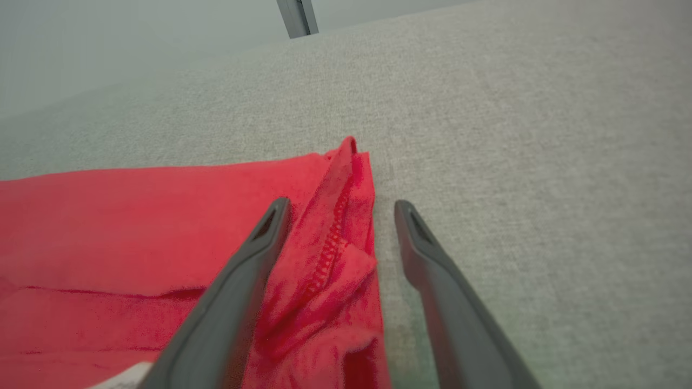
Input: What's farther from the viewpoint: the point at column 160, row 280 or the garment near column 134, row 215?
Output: the garment near column 134, row 215
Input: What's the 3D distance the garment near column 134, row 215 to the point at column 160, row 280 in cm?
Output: 4.6 centimeters
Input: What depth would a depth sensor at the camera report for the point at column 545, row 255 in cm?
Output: 9.7 centimeters
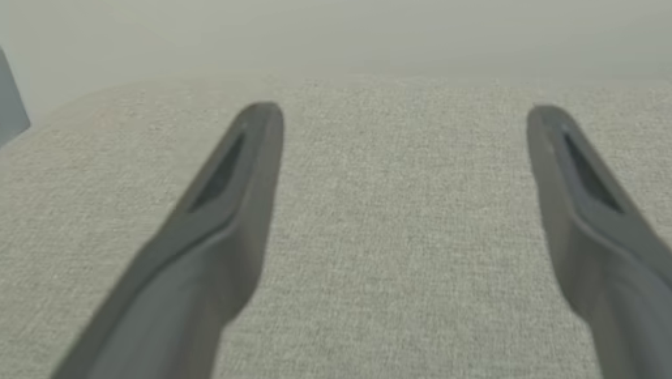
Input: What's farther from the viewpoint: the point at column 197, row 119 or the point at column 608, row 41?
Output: the point at column 608, row 41
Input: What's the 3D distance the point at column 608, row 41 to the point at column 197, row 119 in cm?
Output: 48.4 centimeters
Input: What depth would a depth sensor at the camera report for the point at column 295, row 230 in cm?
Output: 32.3 centimeters
